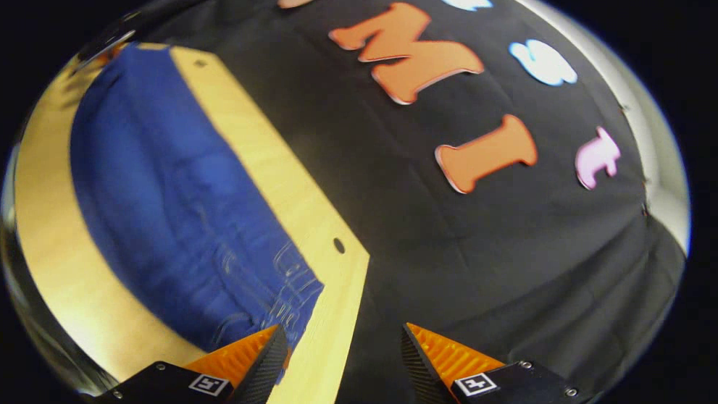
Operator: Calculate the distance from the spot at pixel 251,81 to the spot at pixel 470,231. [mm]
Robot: 805
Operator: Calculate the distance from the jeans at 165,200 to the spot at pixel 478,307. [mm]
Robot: 842
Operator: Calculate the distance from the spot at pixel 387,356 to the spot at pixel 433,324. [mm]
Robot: 205
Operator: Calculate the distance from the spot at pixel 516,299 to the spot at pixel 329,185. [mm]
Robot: 726
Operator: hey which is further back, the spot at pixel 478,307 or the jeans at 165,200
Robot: spot at pixel 478,307
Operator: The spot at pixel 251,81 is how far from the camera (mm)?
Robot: 551
